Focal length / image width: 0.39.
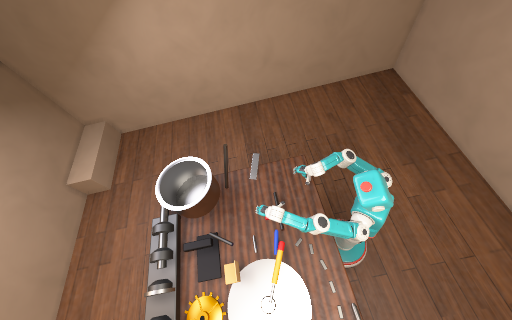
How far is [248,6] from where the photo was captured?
1979 millimetres

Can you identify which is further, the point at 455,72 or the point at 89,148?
the point at 89,148

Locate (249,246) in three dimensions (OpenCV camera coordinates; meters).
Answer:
(-0.039, 0.525, 1.292)

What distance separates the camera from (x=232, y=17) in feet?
6.670

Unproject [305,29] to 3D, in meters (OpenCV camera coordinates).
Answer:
(0.523, -1.380, 2.253)

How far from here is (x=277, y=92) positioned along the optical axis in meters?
2.916

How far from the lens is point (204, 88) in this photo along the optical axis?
8.706 feet

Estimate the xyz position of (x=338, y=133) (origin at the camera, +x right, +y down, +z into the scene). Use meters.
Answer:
(0.974, -0.313, 2.516)

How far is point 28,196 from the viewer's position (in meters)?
1.973

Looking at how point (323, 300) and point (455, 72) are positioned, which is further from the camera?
point (455, 72)

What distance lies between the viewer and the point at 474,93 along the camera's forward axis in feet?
6.360

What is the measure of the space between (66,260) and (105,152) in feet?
3.997

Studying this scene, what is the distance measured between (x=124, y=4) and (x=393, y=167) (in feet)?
9.601

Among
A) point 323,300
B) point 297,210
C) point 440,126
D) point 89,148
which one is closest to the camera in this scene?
point 323,300

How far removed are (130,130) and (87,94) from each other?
691 mm

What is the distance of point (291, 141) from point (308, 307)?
1.771m

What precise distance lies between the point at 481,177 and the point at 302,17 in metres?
2.328

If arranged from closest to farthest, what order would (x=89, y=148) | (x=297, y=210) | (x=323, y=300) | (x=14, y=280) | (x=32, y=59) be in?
(x=323, y=300), (x=297, y=210), (x=14, y=280), (x=32, y=59), (x=89, y=148)

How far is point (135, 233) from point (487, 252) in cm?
321.6

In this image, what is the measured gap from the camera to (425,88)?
8.068ft

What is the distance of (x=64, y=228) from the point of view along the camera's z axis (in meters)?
2.235

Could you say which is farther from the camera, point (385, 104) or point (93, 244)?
point (385, 104)

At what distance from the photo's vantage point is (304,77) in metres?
2.782
